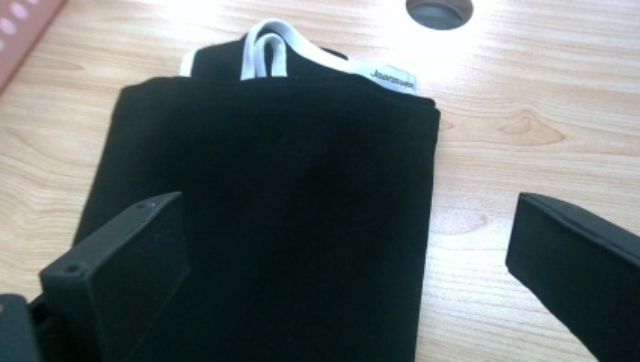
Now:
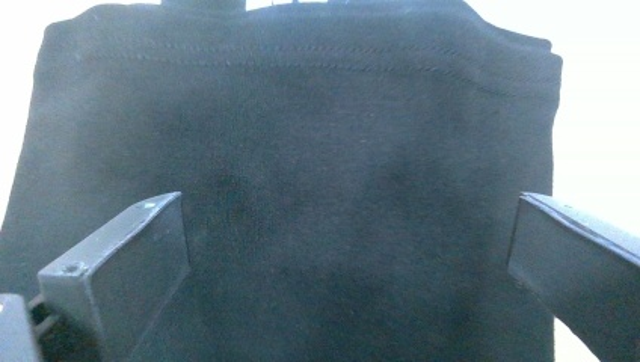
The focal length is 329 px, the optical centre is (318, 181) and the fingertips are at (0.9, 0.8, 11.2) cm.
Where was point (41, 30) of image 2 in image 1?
[120, 91]
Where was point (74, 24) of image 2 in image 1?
[140, 88]
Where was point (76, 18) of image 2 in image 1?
[141, 84]
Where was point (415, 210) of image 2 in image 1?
[329, 197]
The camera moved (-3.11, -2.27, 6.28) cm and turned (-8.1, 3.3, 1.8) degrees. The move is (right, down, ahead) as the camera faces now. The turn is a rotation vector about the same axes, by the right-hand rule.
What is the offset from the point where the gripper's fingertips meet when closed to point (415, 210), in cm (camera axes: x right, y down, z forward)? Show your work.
Same point in image 1: (329, 197)
Lens distortion: small
With the camera's turn undone = (329, 197) rotated by (8.1, -3.3, -1.8) degrees = (310, 150)
Disparity in x = 310 - 415 = -105 px
Pixels from centre = 310 - 318 = -8 px
Depth = (focal length * move right - pixels from centre * move ahead) / disparity = (329 * (-3.11) - (-8) * 6.28) / (-105) = (-1023.19 - (-50.24)) / (-105) = -972.95 / (-105) = 9.3 cm
Right of the camera = (x - centre x) * depth / focal length = (415 - 318) * 9.3 / 329 = 2.7 cm
Down from the camera = (y - centre y) * depth / focal length = (210 - 181) * 9.3 / 329 = 0.8 cm
Offset = (right, down, depth) - fingertips = (2.7, 0.8, 9.3) - (0.9, 0.8, 11.2) = (1.8, 0.0, -1.9) cm
Would closing now pinch that exact spot? yes
